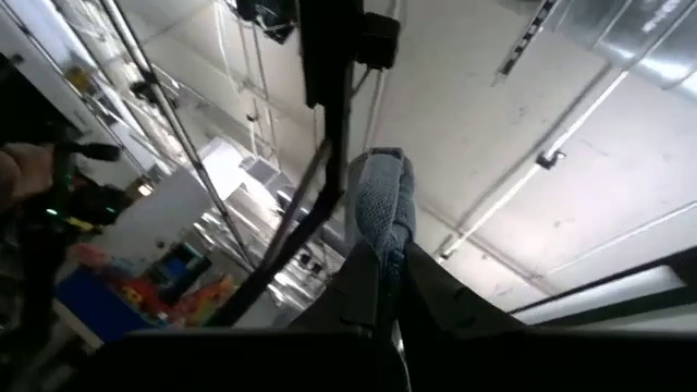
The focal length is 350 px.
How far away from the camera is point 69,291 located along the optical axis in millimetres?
1853

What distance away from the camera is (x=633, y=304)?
122.6 centimetres

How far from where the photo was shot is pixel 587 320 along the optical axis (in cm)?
143.2

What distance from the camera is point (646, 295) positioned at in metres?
1.174

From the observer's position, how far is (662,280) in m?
1.091

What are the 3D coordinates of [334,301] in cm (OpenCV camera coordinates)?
(-0.3, 2.0, 6.8)

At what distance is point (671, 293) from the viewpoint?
1094mm

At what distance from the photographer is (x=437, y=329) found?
67 millimetres

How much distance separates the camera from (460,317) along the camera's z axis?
0.063 m

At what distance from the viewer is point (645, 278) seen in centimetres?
113.6

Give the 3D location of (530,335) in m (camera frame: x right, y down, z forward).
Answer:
(0.021, 0.016, 0.041)

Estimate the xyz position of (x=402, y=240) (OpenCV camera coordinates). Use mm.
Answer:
(15, 13, 102)
